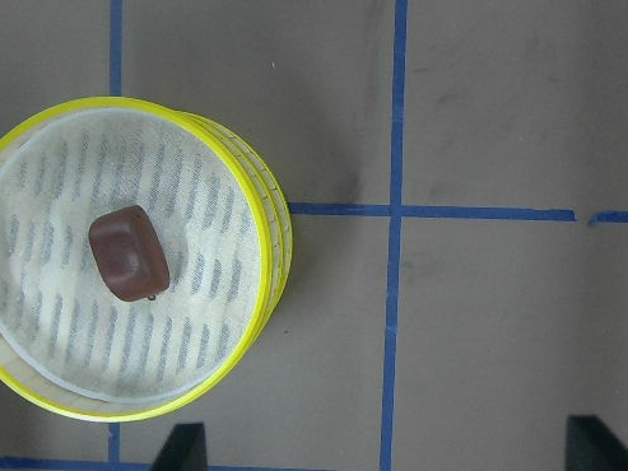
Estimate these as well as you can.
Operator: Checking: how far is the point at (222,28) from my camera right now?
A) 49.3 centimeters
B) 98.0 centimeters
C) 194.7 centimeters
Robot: A) 49.3 centimeters
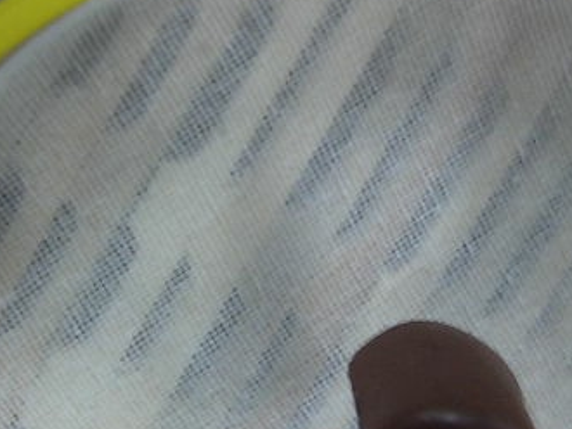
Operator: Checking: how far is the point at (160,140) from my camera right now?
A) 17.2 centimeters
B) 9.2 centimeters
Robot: A) 17.2 centimeters
